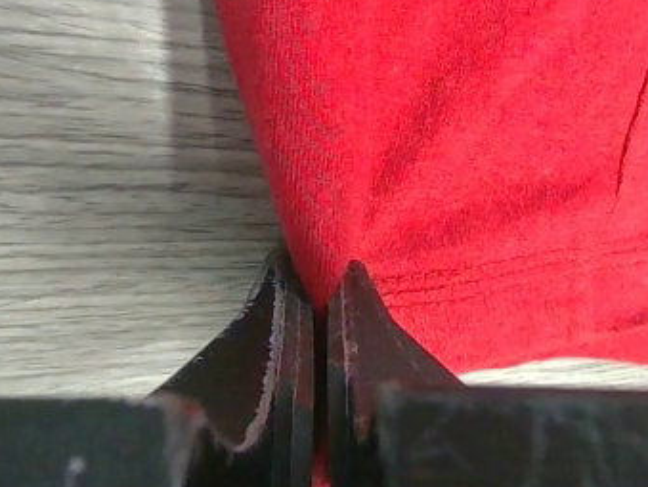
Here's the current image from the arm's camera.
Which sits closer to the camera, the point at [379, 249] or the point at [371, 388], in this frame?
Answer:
The point at [371, 388]
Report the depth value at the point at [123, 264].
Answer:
13.6 centimetres
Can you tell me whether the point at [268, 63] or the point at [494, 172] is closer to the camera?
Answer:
The point at [268, 63]
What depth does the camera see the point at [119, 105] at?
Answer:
12.3 centimetres
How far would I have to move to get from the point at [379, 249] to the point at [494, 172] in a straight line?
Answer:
3.2 centimetres
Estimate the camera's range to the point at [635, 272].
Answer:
20.1 centimetres
